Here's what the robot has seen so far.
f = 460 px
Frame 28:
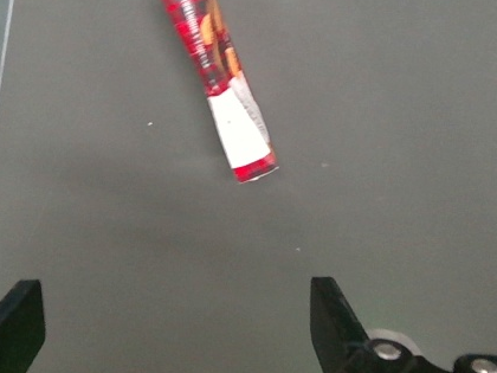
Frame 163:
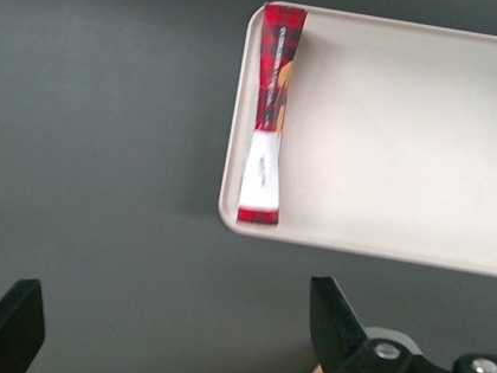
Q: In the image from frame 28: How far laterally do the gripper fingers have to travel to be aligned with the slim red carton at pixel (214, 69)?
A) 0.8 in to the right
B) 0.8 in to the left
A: A
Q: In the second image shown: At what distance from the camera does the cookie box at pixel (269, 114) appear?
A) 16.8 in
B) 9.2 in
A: A
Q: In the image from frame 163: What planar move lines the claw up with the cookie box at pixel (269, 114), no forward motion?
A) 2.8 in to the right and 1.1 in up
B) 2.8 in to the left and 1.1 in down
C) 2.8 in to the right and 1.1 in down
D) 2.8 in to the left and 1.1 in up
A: A
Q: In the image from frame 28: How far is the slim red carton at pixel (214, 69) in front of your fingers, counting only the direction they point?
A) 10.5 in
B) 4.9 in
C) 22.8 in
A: A
